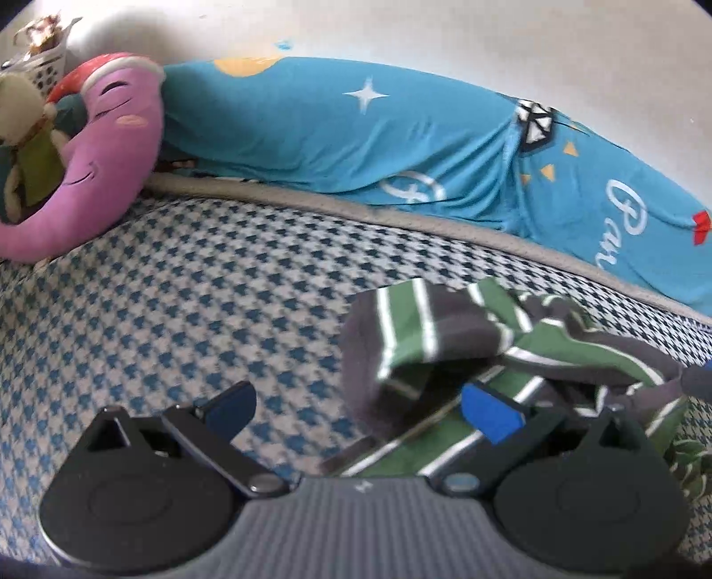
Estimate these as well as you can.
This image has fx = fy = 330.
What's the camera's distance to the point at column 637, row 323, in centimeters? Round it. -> 30 centimeters
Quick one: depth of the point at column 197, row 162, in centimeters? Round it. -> 38 centimeters
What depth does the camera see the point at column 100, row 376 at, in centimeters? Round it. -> 20 centimeters
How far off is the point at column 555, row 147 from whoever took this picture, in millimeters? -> 305 millimeters
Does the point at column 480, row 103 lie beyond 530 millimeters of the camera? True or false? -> False
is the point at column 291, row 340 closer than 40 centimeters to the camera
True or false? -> True
